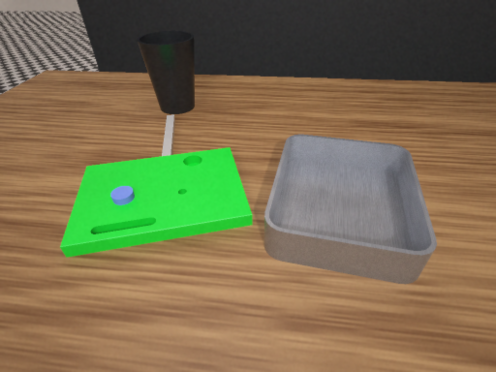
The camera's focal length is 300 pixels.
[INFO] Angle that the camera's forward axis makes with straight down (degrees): 51°
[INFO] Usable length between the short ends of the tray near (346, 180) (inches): 5 in
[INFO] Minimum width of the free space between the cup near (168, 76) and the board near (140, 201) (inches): 5 in
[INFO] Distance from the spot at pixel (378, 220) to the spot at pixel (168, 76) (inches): 12 in
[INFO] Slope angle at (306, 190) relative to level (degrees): 0°
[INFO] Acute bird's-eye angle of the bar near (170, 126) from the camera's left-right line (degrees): 82°
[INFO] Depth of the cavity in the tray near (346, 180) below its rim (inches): 1 in
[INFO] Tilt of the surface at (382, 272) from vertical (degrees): 0°
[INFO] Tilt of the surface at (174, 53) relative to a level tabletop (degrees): 83°
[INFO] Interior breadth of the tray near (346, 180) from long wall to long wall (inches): 4 in
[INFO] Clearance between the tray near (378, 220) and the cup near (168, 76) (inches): 7 in
